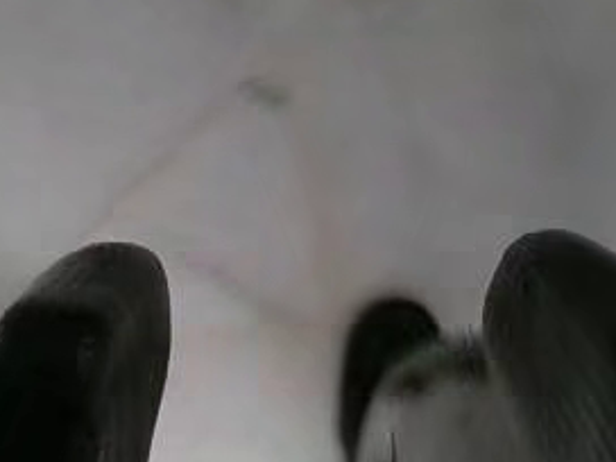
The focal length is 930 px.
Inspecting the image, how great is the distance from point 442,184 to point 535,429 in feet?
1.80

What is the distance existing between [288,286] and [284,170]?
80 mm

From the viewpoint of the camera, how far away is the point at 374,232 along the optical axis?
25.02 inches

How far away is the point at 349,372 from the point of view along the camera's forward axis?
2.119 ft

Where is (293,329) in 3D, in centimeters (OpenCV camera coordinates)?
(-1.2, 6.9, 64.3)

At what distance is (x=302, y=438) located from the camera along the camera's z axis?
0.65m

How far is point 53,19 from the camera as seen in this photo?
0.62 m

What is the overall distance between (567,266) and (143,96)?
0.56 meters

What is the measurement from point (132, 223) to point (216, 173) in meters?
0.07

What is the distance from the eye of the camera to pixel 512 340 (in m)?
0.10

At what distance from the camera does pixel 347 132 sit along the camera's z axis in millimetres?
627

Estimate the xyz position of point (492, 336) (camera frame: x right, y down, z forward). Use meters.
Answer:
(0.020, 0.012, 0.104)

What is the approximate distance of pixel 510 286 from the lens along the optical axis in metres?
0.10

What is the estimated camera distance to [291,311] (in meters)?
0.64

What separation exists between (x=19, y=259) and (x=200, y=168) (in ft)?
0.47

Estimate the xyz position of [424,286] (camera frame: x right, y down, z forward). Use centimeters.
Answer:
(7.9, 3.8, 64.0)

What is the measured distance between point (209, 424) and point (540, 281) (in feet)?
1.90

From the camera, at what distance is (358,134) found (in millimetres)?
628
